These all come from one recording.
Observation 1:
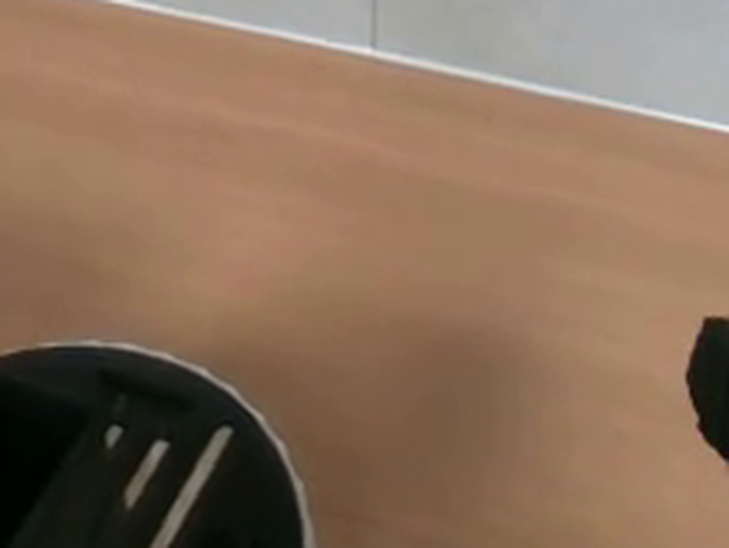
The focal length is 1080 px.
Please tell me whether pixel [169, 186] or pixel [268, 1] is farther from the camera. I think pixel [268, 1].
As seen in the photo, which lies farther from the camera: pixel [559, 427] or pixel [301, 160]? My answer is pixel [301, 160].
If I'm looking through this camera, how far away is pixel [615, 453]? About 0.530 m from the camera.
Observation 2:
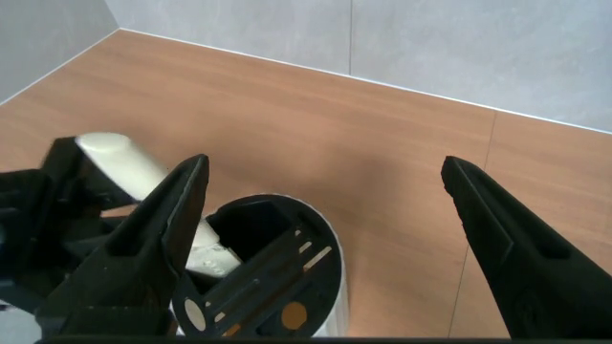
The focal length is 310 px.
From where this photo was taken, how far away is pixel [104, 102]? The camera is 0.777 m from pixel [104, 102].
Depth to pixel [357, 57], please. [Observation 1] Depth: 0.754 m.
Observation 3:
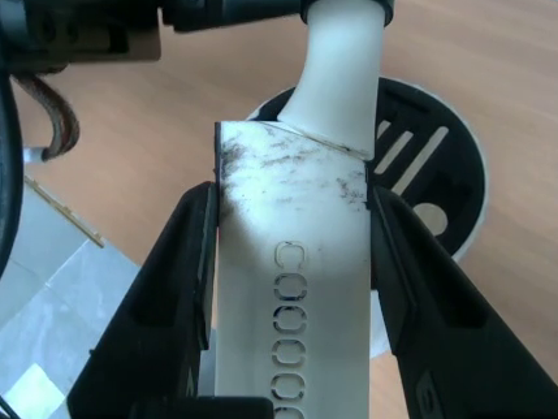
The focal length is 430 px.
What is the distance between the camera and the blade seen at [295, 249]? Approximately 0.113 m.
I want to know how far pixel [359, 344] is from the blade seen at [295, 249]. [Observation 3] Straight line: 0.031 m.
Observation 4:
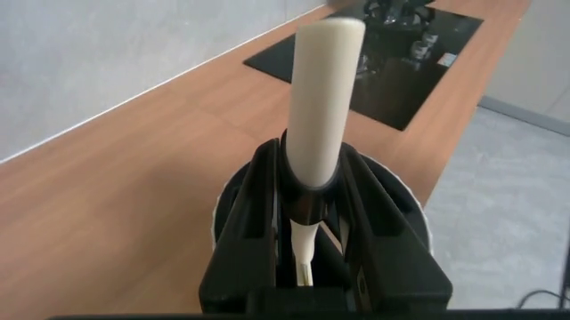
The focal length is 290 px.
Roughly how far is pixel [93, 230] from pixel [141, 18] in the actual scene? Best guess: 0.425 m.
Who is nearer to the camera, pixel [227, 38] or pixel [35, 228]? Pixel [35, 228] is closer to the camera.
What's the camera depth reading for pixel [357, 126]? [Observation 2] It's roughly 0.623 m from the lens.
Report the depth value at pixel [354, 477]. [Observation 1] I'd estimate 0.520 m.
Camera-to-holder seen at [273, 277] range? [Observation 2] About 0.248 m.
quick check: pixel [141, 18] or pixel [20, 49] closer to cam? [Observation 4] Pixel [20, 49], I think.
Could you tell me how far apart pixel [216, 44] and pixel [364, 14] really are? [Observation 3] Roughly 0.524 m in a straight line.
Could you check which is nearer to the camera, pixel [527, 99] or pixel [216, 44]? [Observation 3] Pixel [527, 99] is closer to the camera.
